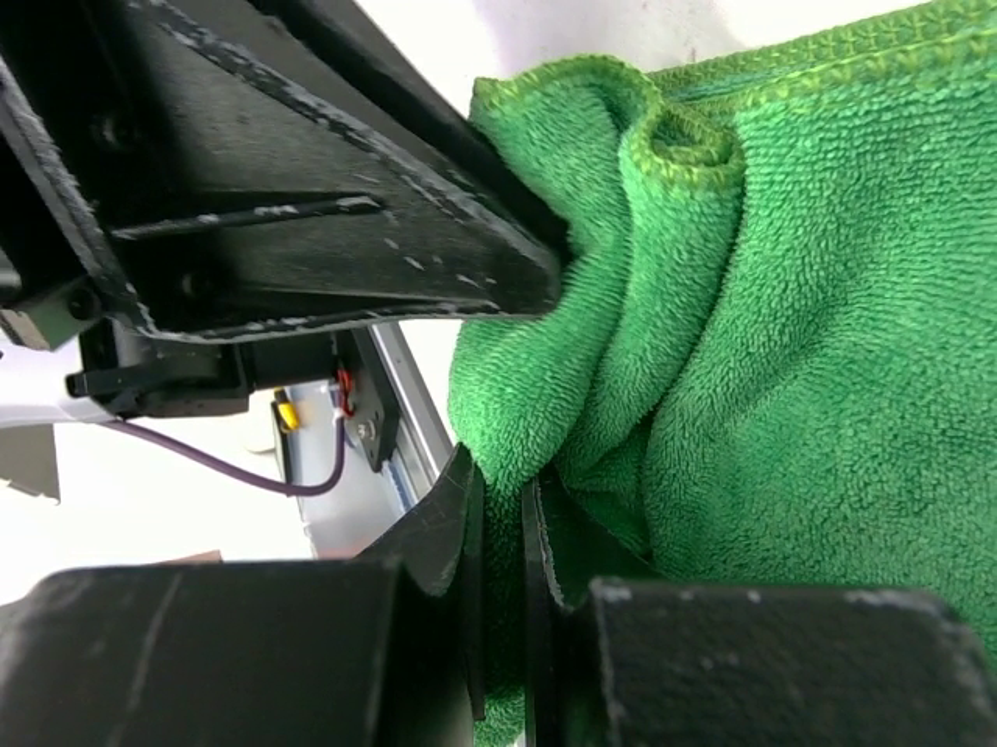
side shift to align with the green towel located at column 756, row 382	0.045 metres to the right.
